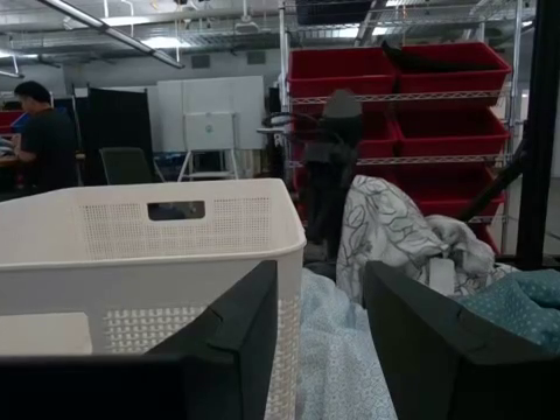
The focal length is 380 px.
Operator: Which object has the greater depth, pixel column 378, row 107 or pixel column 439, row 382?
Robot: pixel column 378, row 107
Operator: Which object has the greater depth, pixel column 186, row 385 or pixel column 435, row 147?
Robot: pixel column 435, row 147
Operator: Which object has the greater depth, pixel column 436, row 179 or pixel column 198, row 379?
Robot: pixel column 436, row 179
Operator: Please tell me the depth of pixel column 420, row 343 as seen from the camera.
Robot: 72 millimetres
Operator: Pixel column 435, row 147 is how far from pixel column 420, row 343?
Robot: 2226 millimetres
